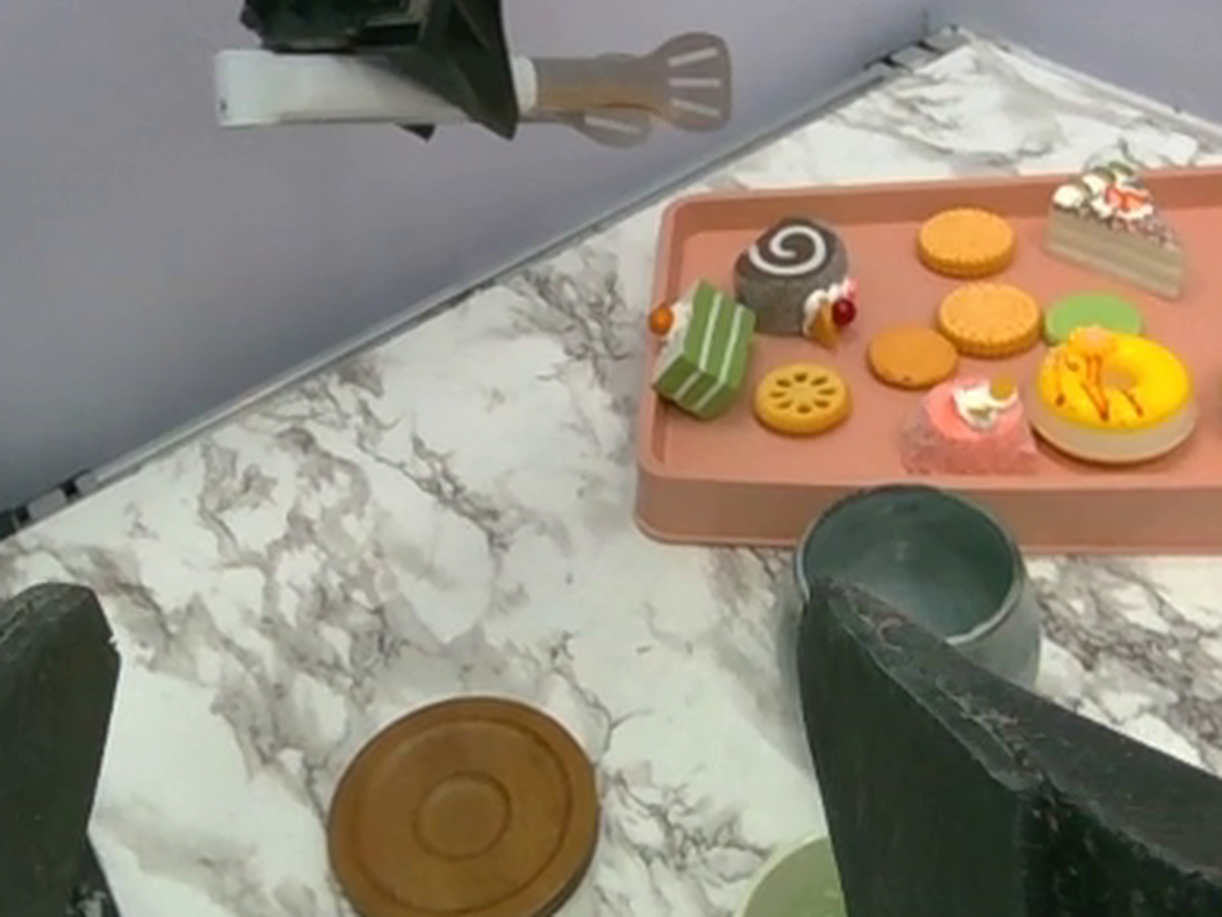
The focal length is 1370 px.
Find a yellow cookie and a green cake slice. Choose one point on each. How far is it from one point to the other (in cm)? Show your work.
Yellow cookie: pixel (993, 319), depth ≈ 66.0 cm
Green cake slice: pixel (707, 319), depth ≈ 66.2 cm
Difference in the image plane ≈ 13.9 cm
Depth difference = 66.2 - 66.0 = 0.2 cm
Total distance = sqrt(difference in the image plane^2 + depth difference^2) = sqrt(13.9^2 + 0.2^2) = 13.9 cm
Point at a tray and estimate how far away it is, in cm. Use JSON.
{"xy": [741, 483], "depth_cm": 60.6}
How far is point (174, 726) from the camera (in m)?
0.62
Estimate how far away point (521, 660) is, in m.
0.60
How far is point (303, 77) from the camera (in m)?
0.47
